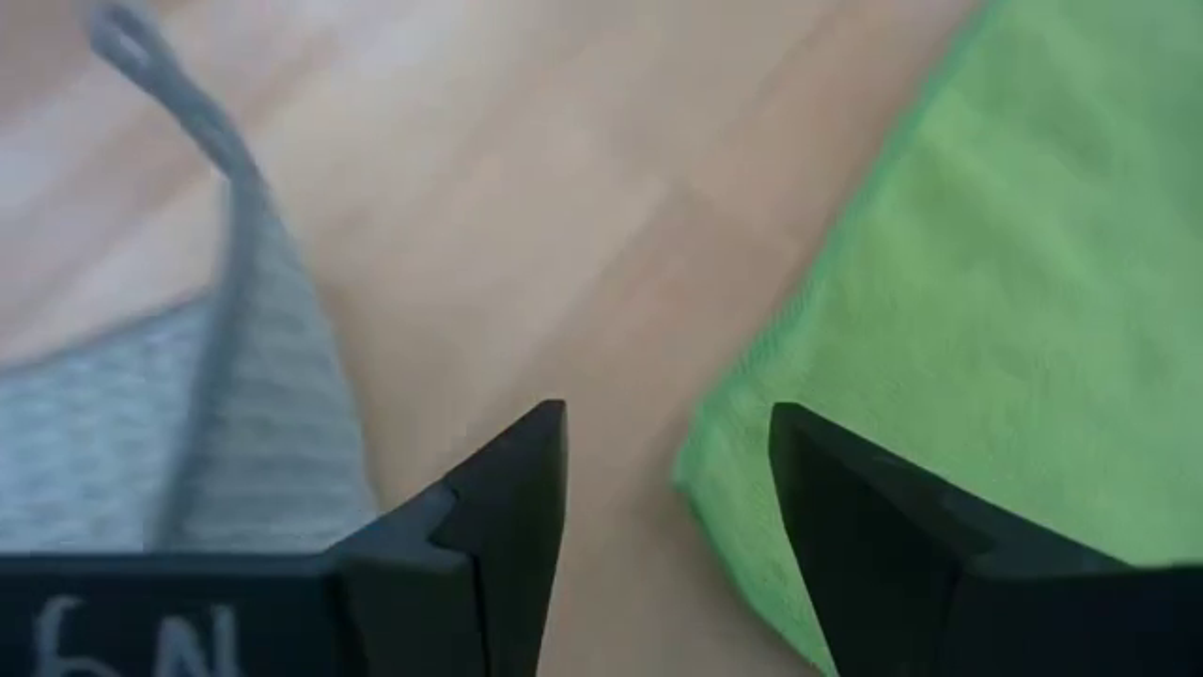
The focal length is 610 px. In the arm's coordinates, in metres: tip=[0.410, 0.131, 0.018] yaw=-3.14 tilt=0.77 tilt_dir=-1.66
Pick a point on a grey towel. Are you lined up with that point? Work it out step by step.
Grey towel: pixel (170, 433)
Spot straight below the gripper: (637, 474)
Gap right in the picture ≈ -0.099 m
Gap up in the picture ≈ 0.005 m
Picture right, in the arm's axes = (cos(yaw), sin(yaw)) = (cos(-3.14), sin(-3.14)) = (-1.000, -0.002)
Picture up, in the arm's axes = (-sin(yaw), cos(yaw)) = (0.002, -1.000)
Move = gap right × picture right + gap up × picture up = -0.099 × (-1.000, -0.002) + 0.005 × (0.002, -1.000) = (0.099, -0.005) m
Goal = tip + move = (0.410, 0.131) + (0.099, -0.005) = (0.509, 0.126) m
Distance to move = √(0.099² + (-0.005)²) = 0.099 m
Lined up (within 0.02 m)? 0.099 ≥ 0.02, so no
